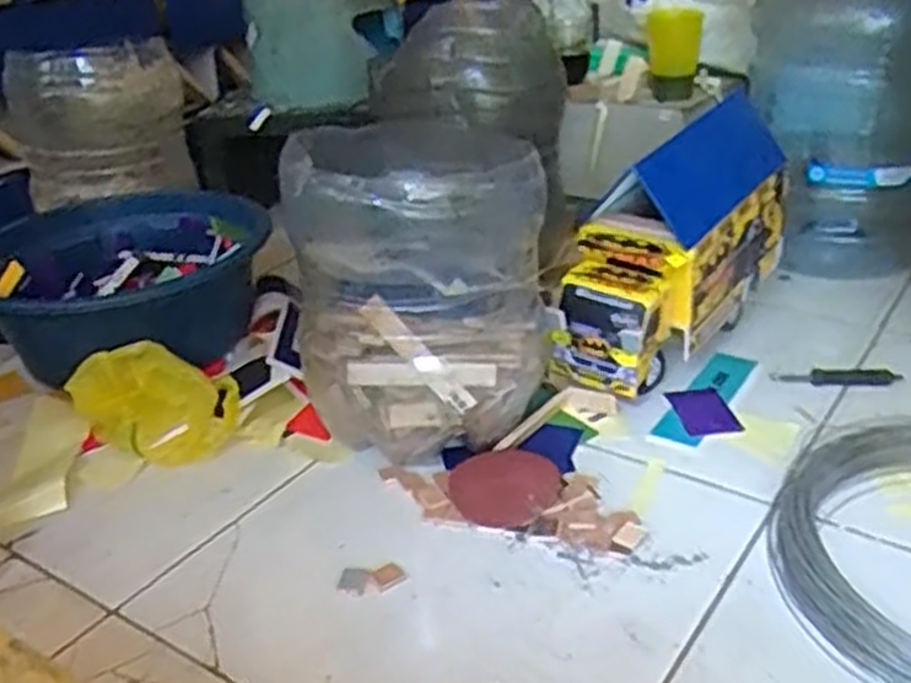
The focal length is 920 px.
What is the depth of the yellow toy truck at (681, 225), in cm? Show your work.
Endpoints: (551, 349), (786, 164)
Real span ≈ 32.6 cm
Apparent span = √((786 − 551)² + (349 − 164)²) = 299 px
Depth = focal length × real span ÷ apparent span = 920 × 32.6 ÷ 299 = 100.3 cm
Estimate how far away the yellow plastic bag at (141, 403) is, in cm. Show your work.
Endpoints: (77, 367), (233, 436)
Real span ≈ 17.1 cm
Apparent span = √((233 − 77)² + (436 − 367)²) = 171 px
Depth = focal length × real span ÷ apparent span = 920 × 17.1 ÷ 171 = 92.0 cm
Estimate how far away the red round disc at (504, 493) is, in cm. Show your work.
Endpoints: (446, 487), (562, 487)
Real span ≈ 10.4 cm
Apparent span = 562 − 446 = 116 px
Depth = focal length × real span ÷ apparent span = 920 × 10.4 ÷ 116 = 82.5 cm
